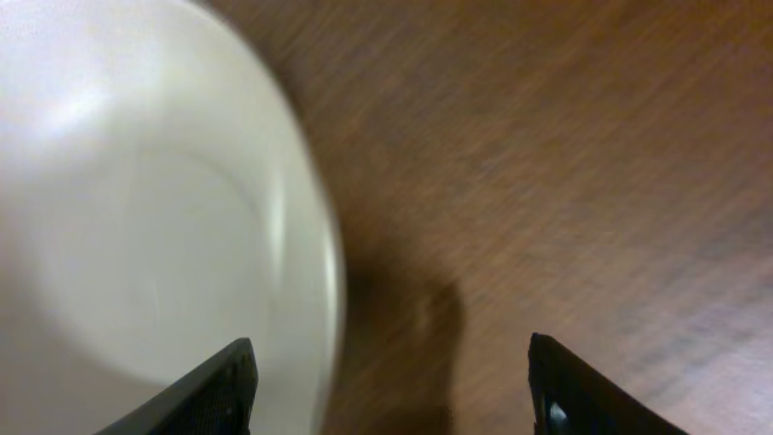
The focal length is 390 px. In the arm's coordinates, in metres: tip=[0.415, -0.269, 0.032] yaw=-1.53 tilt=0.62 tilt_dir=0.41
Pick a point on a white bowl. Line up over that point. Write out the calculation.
White bowl: at (170, 255)
Spot straight below the gripper: (411, 336)
Error right in the picture ≈ -0.100 m
Error up in the picture ≈ 0.027 m
Picture right, in the arm's axes = (cos(yaw), sin(yaw)) = (cos(-1.53), sin(-1.53)) = (0.041, -0.999)
Picture up, in the arm's axes = (-sin(yaw), cos(yaw)) = (0.999, 0.041)
Move = error right × picture right + error up × picture up = -0.100 × (0.041, -0.999) + 0.027 × (0.999, 0.041) = (0.023, 0.101) m
Target = tip + move = (0.415, -0.269) + (0.023, 0.101) = (0.438, -0.168) m
Distance to move = √(0.023² + 0.101²) = 0.104 m
Lined up already (within 0.02 m)? 0.104 ≥ 0.02, so no
